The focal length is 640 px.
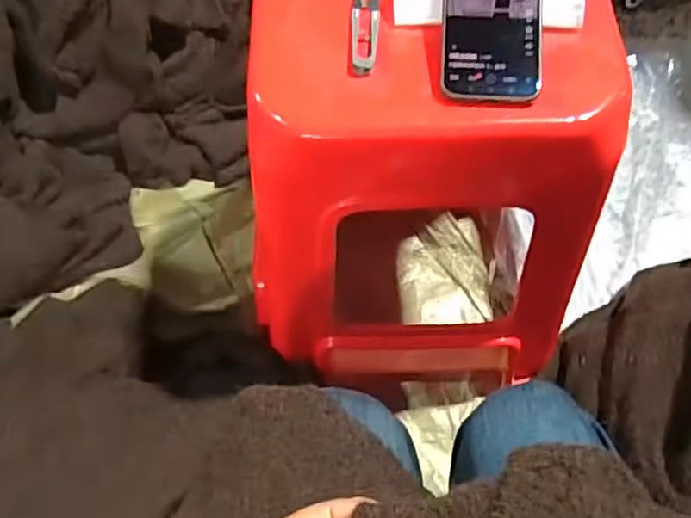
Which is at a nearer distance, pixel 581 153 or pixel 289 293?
pixel 581 153

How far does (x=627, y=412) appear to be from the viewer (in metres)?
0.71

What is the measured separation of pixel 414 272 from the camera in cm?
96.6

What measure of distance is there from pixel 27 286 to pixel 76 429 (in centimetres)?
33.7

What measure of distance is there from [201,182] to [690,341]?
2.472 feet

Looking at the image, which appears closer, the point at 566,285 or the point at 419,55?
the point at 419,55

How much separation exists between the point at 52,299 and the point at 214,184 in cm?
30.3

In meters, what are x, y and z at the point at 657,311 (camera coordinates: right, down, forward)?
(0.383, 0.064, 0.763)

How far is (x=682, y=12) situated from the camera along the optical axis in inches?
49.96

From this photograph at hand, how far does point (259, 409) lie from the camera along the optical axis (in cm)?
45.6

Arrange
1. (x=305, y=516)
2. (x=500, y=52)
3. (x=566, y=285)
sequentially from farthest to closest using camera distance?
(x=566, y=285)
(x=500, y=52)
(x=305, y=516)

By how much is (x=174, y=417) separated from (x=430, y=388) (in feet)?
1.12

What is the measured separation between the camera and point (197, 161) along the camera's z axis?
1.06 m

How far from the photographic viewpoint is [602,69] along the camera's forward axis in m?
0.51

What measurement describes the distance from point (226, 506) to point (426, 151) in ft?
1.04

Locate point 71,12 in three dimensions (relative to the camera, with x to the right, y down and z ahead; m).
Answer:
(-0.397, -0.357, 0.954)

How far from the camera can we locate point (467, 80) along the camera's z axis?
485mm

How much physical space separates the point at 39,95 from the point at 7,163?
0.381ft

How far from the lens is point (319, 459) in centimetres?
41.5

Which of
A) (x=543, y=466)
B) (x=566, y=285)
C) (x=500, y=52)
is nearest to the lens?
(x=543, y=466)

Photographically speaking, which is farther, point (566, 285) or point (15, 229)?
point (15, 229)

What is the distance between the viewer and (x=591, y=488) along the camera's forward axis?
0.34m

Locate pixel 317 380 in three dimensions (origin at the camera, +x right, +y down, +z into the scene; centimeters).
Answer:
(-3.5, 15.5, 80.4)
